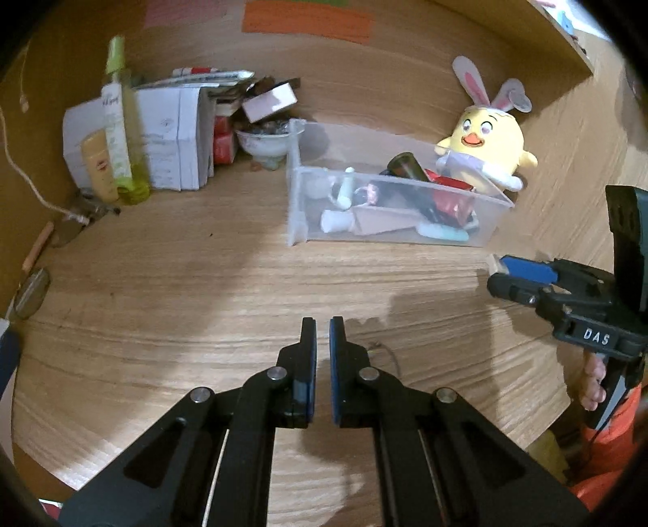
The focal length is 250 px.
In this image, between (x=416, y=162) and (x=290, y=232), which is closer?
(x=290, y=232)

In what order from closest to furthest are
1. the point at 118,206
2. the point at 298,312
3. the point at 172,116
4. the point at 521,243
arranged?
the point at 298,312 < the point at 172,116 < the point at 118,206 < the point at 521,243

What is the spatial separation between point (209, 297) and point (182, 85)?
0.798 feet

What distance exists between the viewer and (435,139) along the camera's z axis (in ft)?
1.43

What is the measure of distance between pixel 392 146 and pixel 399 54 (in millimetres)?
199

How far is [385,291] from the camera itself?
20.7 cm

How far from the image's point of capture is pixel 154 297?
0.17 meters

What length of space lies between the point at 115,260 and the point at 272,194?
0.20 metres

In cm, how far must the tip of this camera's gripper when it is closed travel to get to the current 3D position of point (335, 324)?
2.0

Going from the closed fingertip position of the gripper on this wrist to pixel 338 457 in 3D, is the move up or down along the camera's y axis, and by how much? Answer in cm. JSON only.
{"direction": "down", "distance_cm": 7.7}

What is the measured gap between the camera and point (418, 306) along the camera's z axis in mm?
200

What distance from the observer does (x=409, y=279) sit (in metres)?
0.22

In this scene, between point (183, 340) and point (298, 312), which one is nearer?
point (183, 340)

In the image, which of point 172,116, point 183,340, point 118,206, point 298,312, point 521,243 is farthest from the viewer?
point 521,243

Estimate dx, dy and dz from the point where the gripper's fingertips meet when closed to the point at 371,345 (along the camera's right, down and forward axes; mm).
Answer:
(35, 25, 38)

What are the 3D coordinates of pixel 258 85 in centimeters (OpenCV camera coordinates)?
(-8.9, -24.0, 26.9)

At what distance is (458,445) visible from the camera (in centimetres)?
4.5

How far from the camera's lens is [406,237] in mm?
251

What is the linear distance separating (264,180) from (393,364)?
10.64 inches

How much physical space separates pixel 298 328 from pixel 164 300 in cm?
11.0

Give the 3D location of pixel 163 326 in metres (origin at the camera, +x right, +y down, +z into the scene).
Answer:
(-0.117, 0.047, 0.151)

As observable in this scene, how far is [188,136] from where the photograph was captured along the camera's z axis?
0.734 feet

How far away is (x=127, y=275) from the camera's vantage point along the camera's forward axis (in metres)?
0.17

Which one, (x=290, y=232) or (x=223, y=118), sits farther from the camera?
(x=223, y=118)

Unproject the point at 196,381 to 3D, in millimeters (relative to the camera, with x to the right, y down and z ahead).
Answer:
(-81, 76, 130)

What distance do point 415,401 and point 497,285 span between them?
0.13 m

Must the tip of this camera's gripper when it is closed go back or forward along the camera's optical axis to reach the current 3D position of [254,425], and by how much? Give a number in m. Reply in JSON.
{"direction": "back", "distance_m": 0.076}
